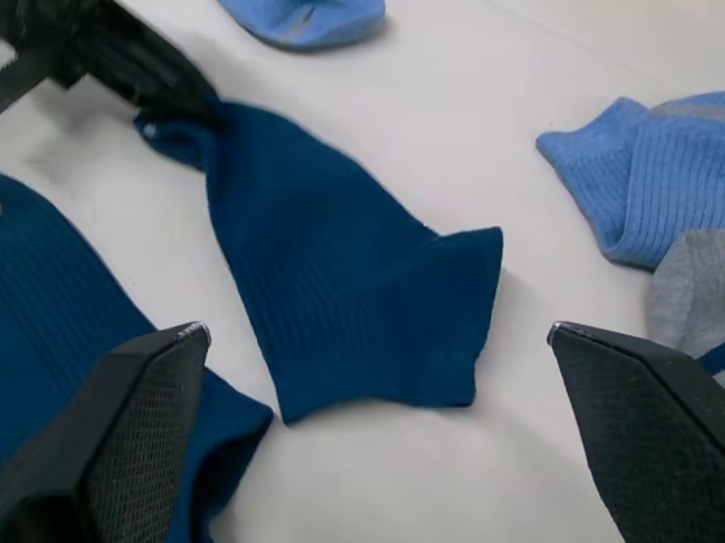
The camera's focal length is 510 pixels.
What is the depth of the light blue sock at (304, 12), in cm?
30.3
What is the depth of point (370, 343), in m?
0.181
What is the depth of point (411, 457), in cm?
16.1
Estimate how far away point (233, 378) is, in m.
0.175
